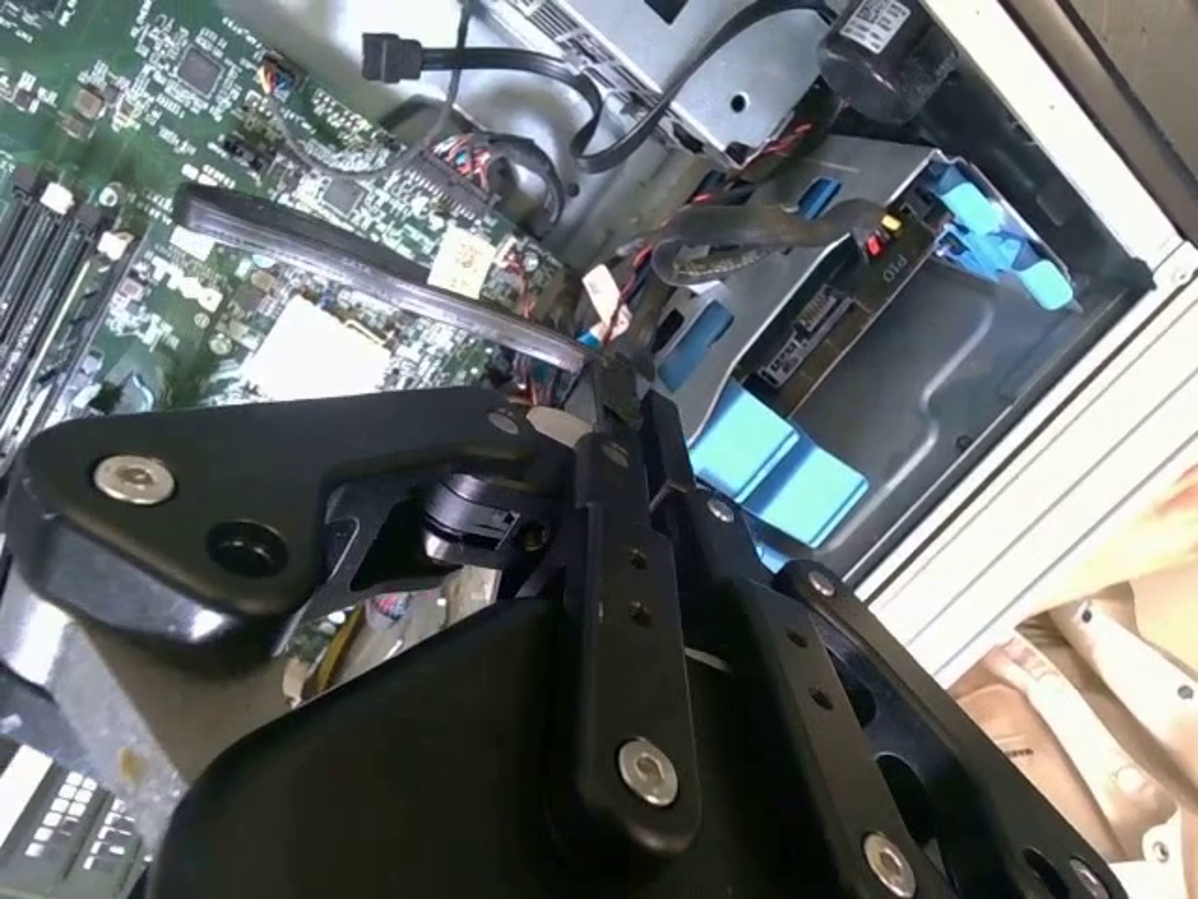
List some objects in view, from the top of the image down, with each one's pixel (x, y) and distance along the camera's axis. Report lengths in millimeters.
1. black cylindrical part: [886, 58]; 175 mm
2. black cable connector: [392, 58]; 235 mm
3. green motherboard: [107, 107]; 253 mm

